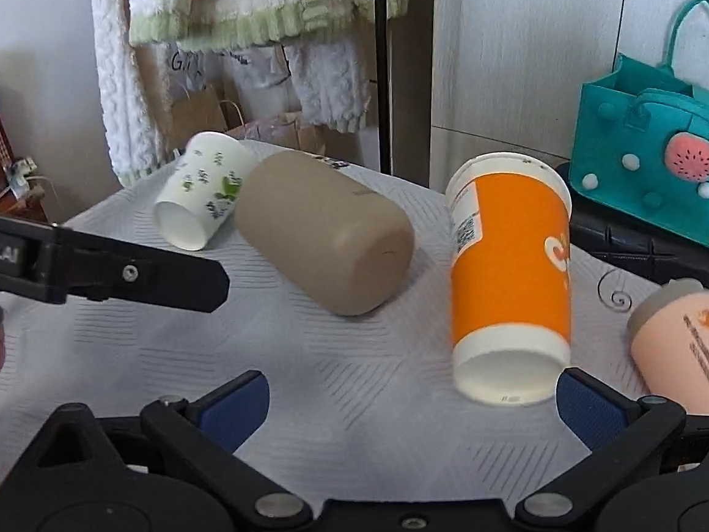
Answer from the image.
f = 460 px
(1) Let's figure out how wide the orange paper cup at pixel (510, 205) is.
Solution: Roughly 6.3cm
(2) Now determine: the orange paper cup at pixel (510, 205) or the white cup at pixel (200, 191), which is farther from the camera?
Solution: The white cup
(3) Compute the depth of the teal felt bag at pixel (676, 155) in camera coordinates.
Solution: Roughly 50.8cm
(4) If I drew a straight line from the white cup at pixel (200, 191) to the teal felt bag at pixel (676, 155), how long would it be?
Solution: Roughly 54.8cm
